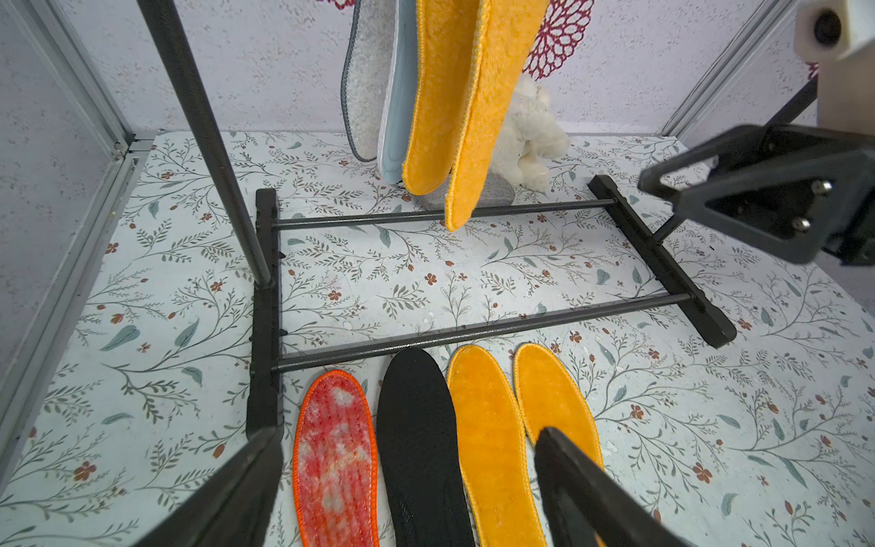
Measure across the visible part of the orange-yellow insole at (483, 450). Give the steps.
Physical span ~ 6.6 cm
Edges: (459, 455), (524, 442)
Apparent span = sqrt((524 - 459)**2 + (455 - 442)**2) = 66 px
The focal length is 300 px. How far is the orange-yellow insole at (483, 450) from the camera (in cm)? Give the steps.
Distance from the camera = focal length * physical span / apparent span = 300 * 6.6 / 66 = 30.0 cm
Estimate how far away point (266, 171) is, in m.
0.480
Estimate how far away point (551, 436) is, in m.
0.086
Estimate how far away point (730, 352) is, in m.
0.405
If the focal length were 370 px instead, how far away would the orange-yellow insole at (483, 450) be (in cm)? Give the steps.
Distance from the camera = focal length * physical span / apparent span = 370 * 6.6 / 66 = 37.0 cm
